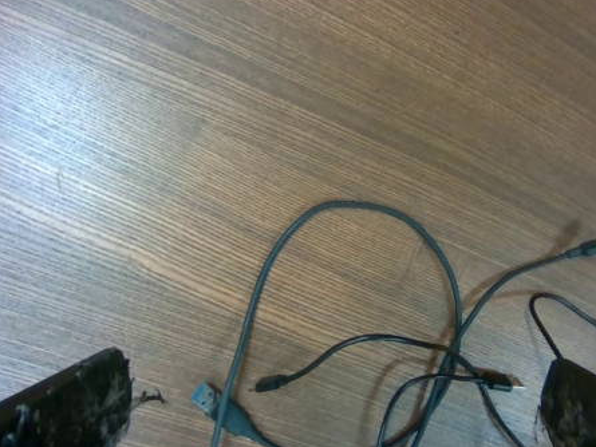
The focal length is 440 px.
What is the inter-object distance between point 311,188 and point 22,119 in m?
0.171

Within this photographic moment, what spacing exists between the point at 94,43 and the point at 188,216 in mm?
116

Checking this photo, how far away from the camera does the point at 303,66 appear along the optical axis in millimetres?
288

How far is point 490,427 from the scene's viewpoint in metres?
0.301

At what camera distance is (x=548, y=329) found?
0.310 meters

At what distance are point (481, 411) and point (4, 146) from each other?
1.144 feet

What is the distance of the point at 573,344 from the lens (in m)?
0.314

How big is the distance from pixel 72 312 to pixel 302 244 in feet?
0.455

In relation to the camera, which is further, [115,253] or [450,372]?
[450,372]

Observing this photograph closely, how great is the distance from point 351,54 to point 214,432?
259 millimetres

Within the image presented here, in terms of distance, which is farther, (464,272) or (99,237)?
(464,272)

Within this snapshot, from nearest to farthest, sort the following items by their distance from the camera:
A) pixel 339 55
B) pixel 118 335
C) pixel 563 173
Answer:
pixel 118 335
pixel 339 55
pixel 563 173

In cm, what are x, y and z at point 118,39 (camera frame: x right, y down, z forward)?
(-10.7, -11.1, 27.2)

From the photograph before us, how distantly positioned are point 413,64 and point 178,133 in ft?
0.543

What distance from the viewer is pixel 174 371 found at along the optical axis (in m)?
0.270

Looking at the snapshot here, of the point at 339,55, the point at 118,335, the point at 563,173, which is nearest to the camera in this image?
the point at 118,335

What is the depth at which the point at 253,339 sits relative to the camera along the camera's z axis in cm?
27.8

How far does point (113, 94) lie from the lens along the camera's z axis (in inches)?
10.64

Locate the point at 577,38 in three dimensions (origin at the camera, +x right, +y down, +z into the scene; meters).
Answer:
(0.222, -0.148, 0.321)

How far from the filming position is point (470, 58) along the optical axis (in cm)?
30.6

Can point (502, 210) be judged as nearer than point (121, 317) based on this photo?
No

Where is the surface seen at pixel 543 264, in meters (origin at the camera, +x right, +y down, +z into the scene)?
(0.185, 0.031, 0.310)

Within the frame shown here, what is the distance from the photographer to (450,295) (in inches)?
11.76
